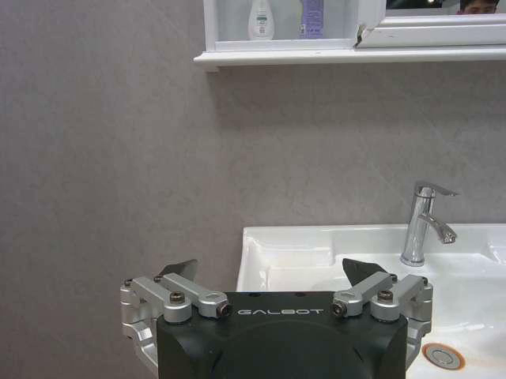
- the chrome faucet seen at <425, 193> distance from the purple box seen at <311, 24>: 0.41m.
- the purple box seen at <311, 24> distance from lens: 0.58m.
